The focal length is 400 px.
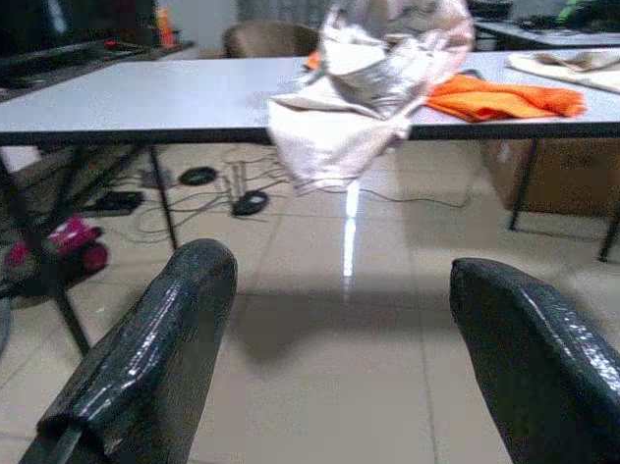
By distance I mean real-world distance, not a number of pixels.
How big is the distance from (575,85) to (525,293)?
89.2cm

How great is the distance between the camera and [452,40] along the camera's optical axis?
2.319 feet

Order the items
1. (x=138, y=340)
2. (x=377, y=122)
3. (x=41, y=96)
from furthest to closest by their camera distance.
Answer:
1. (x=41, y=96)
2. (x=377, y=122)
3. (x=138, y=340)

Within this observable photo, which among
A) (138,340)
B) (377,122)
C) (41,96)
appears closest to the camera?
(138,340)

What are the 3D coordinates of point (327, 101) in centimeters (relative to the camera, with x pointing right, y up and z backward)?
(2.6, 18.8, -57.6)

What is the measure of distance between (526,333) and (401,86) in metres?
0.56

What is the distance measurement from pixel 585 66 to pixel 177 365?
104.1 centimetres

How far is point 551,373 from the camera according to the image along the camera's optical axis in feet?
0.21

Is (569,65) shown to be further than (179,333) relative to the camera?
Yes

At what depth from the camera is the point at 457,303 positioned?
99mm

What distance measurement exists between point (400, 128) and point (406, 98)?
5.4 centimetres

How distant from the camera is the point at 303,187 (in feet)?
1.81

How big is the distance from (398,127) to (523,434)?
0.53 m

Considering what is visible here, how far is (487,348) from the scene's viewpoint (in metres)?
0.09

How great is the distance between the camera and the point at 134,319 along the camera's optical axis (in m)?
0.07

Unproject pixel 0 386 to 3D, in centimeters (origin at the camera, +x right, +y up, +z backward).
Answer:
(-77.3, -38.6, -100.9)

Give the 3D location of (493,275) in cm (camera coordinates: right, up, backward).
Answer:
(3.8, -0.9, -8.3)

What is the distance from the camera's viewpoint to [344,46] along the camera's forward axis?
679 mm

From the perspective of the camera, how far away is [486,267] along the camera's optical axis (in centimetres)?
8.9

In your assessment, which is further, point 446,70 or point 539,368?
point 446,70

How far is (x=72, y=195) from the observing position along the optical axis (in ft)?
2.89

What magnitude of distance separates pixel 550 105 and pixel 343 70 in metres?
0.32

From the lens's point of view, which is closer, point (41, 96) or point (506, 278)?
point (506, 278)
